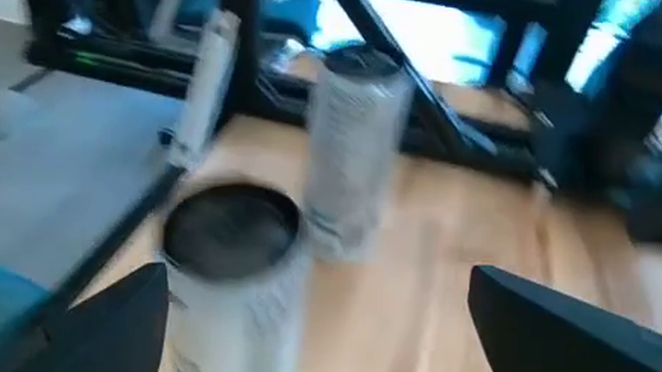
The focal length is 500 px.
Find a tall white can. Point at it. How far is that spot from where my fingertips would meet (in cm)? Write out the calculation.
Where the fingertips would meet: pixel (333, 285), depth ~ 10.9 cm
Tall white can: pixel (363, 90), depth ~ 27.8 cm
Ahead = object depth - fingertip depth = 27.8 - 10.9 = 16.9 cm
Right of the fingertips ~ 3.4 cm
Down from the fingertips ~ -8.1 cm
Straight-line distance = sqrt(ahead**2 + right**2 + down**2) = sqrt(16.9**2 + 3.4**2 + (-8.1)**2) = 19.0 cm
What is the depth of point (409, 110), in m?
0.510
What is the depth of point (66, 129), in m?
1.788
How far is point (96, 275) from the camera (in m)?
0.354
